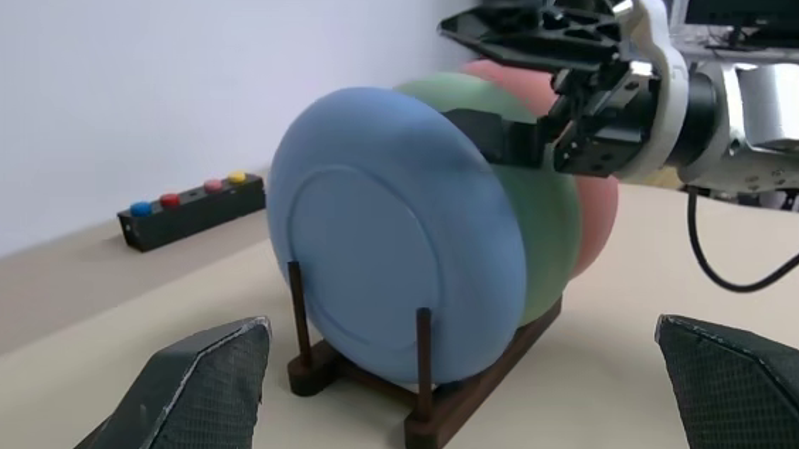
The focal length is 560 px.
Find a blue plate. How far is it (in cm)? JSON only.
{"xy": [388, 207], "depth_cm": 28.4}
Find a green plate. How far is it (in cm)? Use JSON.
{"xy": [543, 196], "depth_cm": 31.0}
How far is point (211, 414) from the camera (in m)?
0.075
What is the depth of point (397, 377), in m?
0.347
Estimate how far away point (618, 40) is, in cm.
24.1
